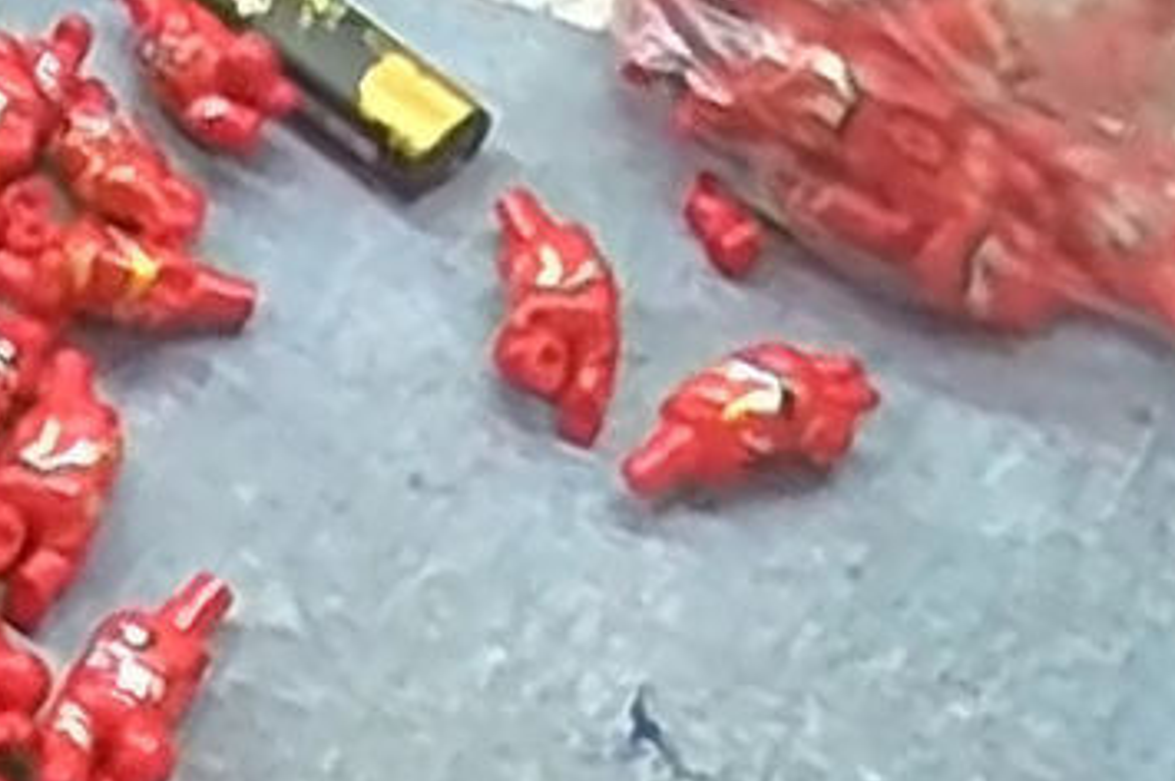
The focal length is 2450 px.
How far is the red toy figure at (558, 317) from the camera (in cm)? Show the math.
Edges: (512, 187), (588, 447)
Actual size ≈ 4.2 cm
Apparent size = √((588 − 512)² + (447 − 187)²) = 271 px
Distance from the camera = focal length × actual size ÷ apparent size = 2450 × 4.2 ÷ 271 = 38.0 cm
